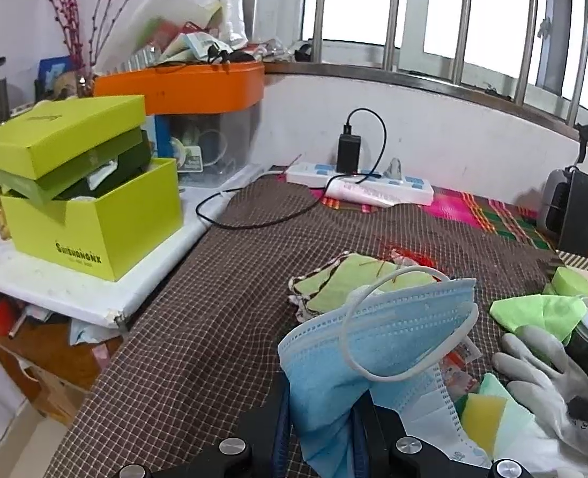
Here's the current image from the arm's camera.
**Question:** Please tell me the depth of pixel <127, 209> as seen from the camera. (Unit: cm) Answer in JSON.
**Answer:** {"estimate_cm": 33}

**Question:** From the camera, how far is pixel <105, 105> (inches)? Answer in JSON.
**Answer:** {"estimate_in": 12}

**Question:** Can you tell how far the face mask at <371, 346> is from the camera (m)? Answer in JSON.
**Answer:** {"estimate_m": 0.09}

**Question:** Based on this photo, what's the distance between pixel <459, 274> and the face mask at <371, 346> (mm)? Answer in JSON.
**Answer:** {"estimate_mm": 314}

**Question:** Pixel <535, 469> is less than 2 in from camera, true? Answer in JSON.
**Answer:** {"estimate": false}

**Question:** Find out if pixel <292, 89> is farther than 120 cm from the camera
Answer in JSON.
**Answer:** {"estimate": false}

